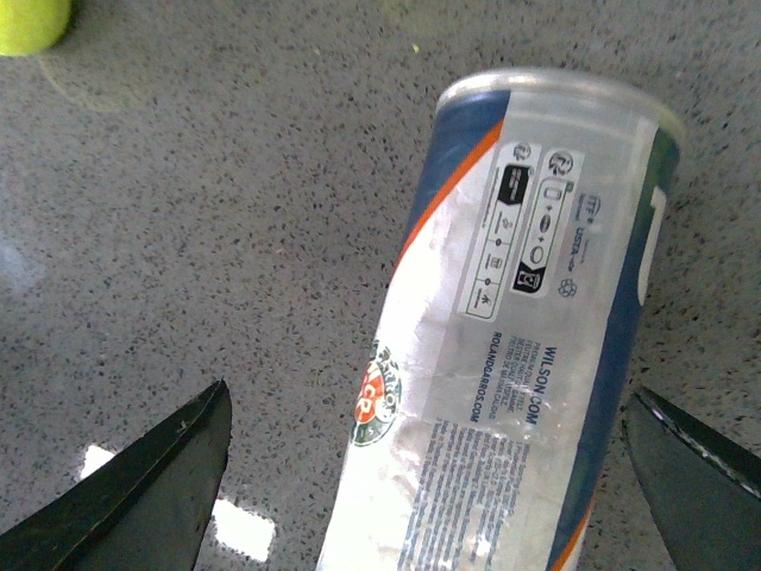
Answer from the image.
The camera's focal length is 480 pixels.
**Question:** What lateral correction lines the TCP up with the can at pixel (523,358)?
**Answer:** 0.027 metres to the right

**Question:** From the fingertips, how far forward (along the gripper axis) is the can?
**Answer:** 0.015 metres

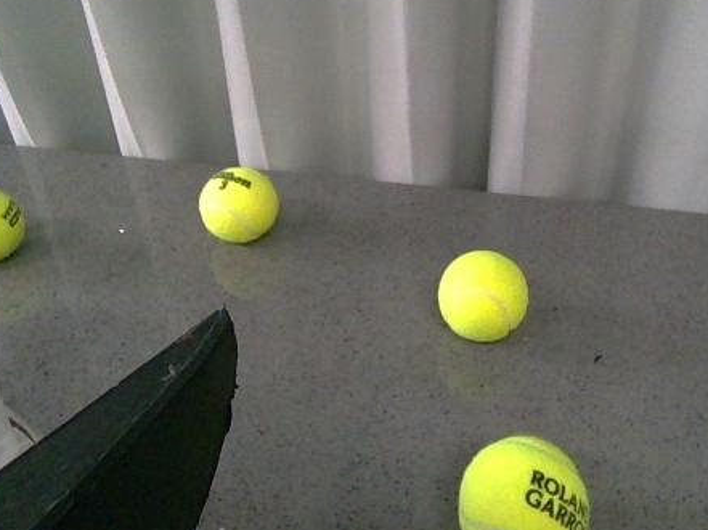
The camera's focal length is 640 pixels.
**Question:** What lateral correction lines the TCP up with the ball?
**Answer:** 0.030 metres to the right

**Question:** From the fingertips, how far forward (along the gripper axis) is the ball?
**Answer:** 0.111 metres

